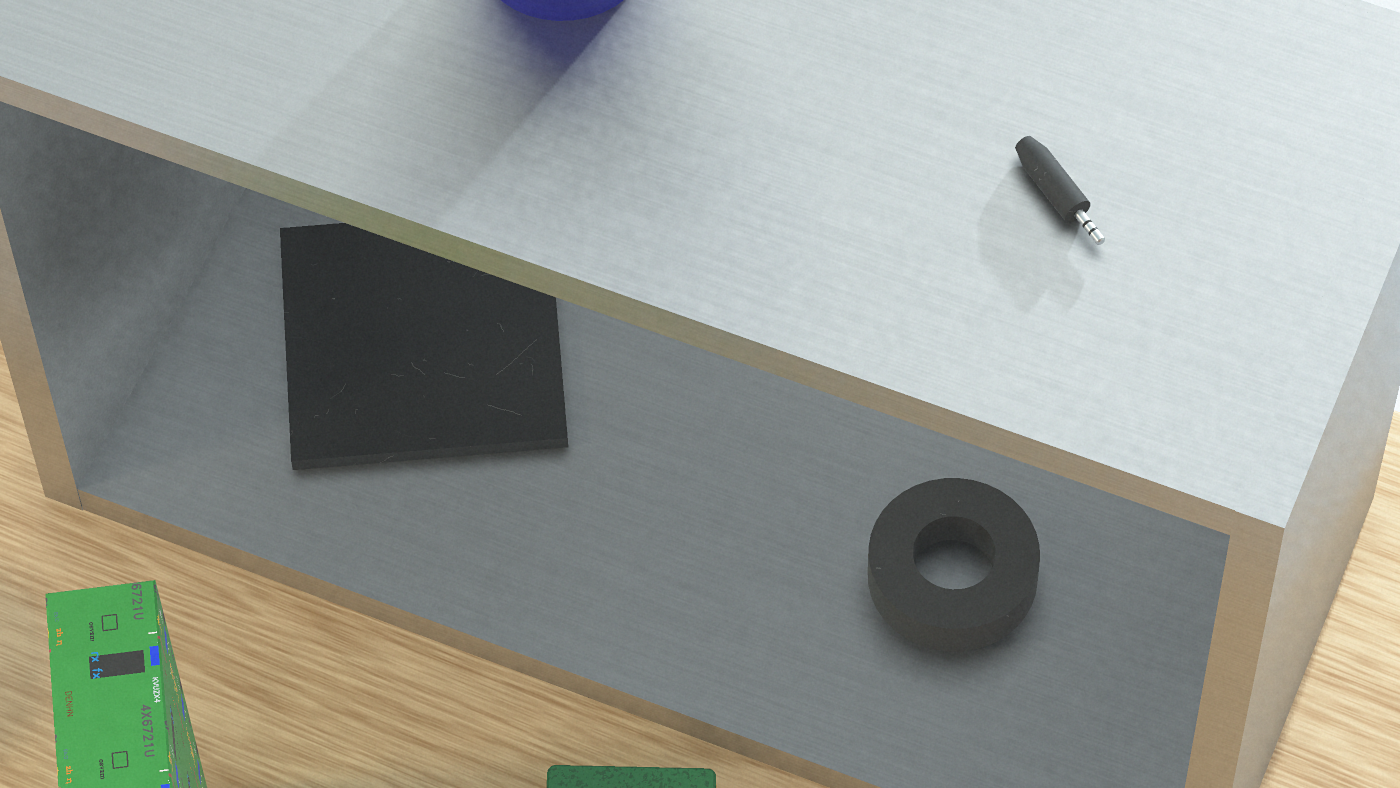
Guess how far the plug at (1056, 185) is from the lens. Answer: 1.49 m
how far away is the tile at (412, 354) from the plug at (1056, 185) Answer: 0.40 m
distance the spot at (738, 602) and the spot at (125, 579) Answer: 0.24 m
